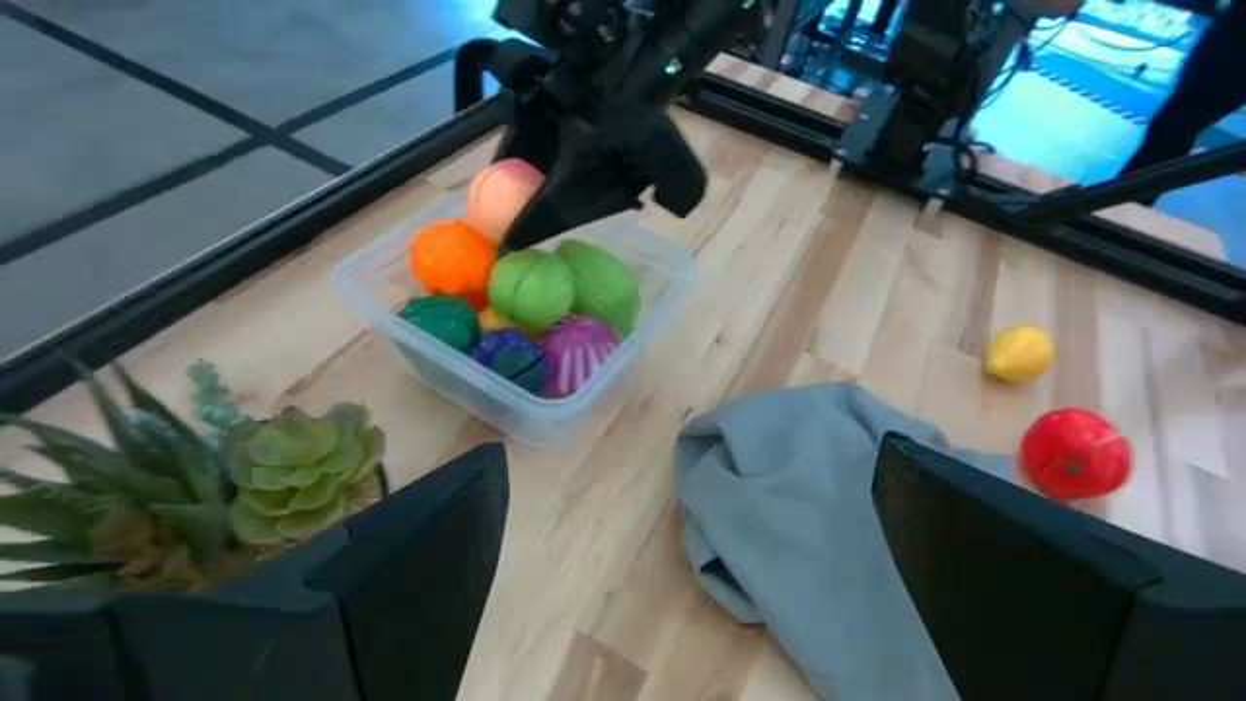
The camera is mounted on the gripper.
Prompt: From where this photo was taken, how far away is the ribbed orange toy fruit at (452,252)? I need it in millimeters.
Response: 379 mm

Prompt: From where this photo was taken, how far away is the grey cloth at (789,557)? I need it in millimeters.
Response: 313 mm

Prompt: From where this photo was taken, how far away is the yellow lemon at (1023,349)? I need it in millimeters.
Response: 461 mm

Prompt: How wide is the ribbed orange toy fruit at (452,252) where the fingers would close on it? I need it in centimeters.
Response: 5.1 cm

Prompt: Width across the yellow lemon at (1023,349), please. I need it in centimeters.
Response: 4.6 cm

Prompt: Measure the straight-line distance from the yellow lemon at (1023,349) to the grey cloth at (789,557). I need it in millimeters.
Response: 278 mm

